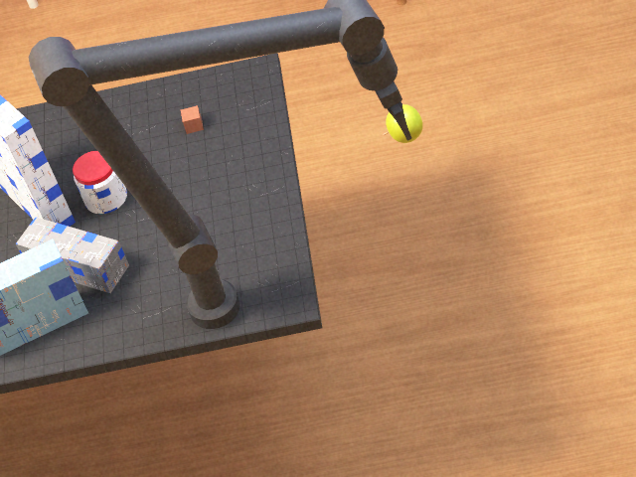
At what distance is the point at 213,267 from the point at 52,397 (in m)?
1.034

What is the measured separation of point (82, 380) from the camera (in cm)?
341.0

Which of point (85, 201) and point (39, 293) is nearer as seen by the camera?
point (39, 293)

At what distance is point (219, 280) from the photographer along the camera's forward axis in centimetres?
254.9

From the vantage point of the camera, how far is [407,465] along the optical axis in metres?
3.113

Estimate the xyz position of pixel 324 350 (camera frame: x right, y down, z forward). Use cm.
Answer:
(1.5, 25.9, 334.6)

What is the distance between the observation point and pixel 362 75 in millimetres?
2309

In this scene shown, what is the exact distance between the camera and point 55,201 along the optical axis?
9.025 ft

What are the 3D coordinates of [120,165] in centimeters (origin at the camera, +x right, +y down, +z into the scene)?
(-30.8, -11.4, 225.7)

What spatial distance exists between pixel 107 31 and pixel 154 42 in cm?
212.9

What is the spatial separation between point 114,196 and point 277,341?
2.426 feet

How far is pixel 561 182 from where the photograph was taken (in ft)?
11.646

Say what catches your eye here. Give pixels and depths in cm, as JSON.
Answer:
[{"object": "jar", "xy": [98, 184], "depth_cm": 275.5}, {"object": "box", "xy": [79, 252], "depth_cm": 266.2}]

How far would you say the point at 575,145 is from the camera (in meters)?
3.619

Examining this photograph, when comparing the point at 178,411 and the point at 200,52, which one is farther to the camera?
the point at 178,411

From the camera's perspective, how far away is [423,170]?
365.2cm

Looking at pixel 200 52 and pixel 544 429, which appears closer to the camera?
pixel 200 52

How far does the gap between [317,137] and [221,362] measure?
727 millimetres
